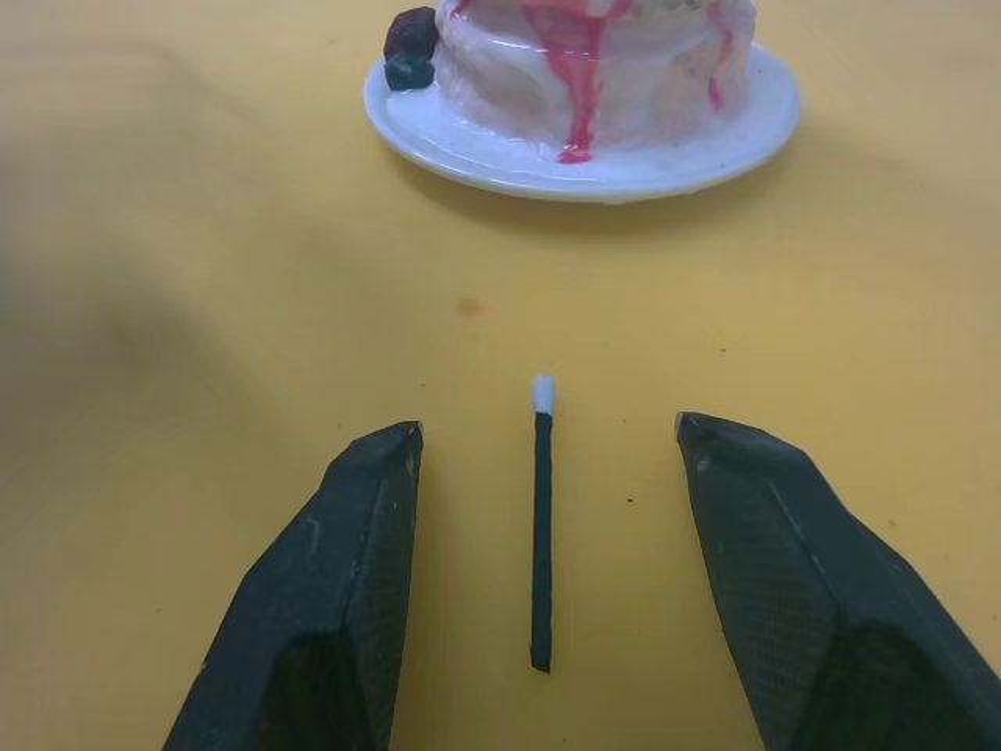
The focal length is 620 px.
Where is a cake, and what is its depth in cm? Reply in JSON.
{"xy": [579, 77], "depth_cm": 13.4}
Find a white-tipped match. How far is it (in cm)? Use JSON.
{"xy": [543, 390], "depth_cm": 11.1}
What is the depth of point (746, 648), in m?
0.074
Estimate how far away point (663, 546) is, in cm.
9.4
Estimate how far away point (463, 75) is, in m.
0.155
